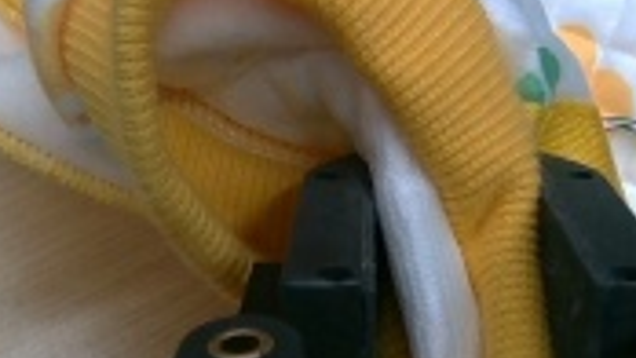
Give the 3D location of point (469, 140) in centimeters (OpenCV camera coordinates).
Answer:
(1.7, -0.4, 9.0)

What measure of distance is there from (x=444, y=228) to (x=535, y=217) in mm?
11

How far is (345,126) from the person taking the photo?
9.9 centimetres

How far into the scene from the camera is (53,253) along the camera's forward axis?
0.177 meters

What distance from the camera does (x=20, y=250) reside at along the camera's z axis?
177 mm

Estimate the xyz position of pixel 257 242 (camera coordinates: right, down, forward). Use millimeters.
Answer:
(-8, 9, 113)

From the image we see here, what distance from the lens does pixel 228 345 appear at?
0.241 feet

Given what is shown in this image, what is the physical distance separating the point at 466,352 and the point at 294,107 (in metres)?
0.039

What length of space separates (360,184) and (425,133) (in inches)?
0.45

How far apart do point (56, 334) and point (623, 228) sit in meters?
0.125

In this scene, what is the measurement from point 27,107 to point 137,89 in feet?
0.119

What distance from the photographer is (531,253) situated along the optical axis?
3.51 inches

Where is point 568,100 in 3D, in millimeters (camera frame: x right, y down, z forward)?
(39, -12, 120)

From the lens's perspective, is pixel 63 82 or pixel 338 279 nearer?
pixel 338 279

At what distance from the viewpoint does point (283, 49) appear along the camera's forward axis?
97 mm

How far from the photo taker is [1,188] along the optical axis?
0.607 ft

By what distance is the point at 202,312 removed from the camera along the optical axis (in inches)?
6.77

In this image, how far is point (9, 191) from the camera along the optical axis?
0.606 feet

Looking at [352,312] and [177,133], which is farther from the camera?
[177,133]
